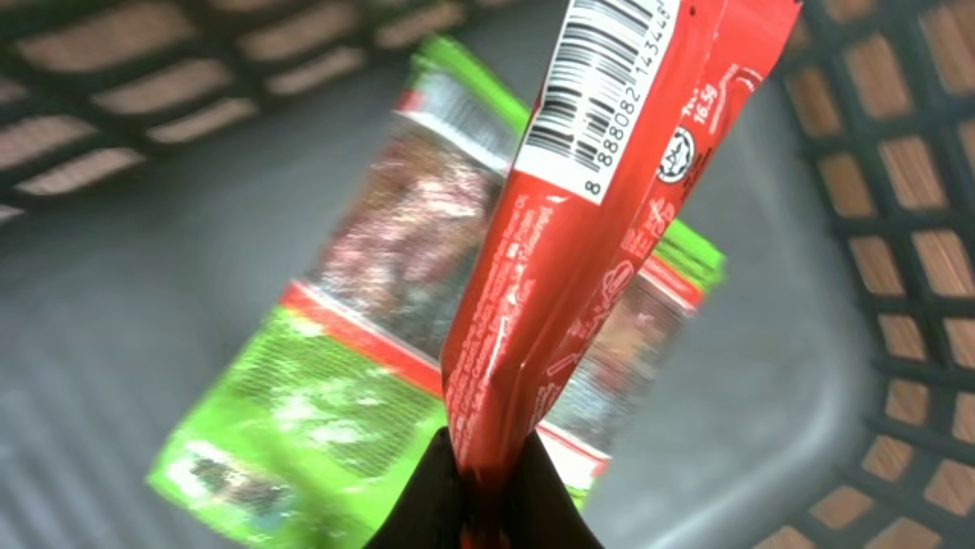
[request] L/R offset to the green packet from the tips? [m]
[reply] 0.063 meters to the left
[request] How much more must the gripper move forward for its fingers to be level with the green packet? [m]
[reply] 0.048 meters
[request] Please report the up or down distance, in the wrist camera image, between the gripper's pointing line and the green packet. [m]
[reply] 0.050 meters down
